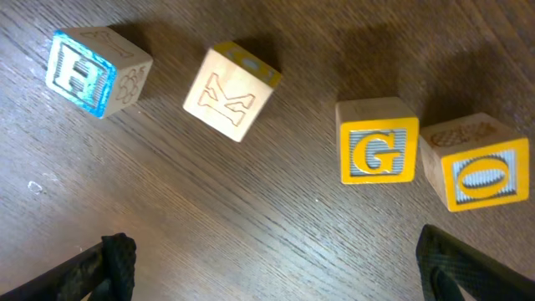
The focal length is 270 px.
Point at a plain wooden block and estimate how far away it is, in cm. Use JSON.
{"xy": [236, 82], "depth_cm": 11.2}
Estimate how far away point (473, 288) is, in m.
0.064
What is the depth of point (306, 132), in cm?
14.8
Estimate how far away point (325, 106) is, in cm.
14.1
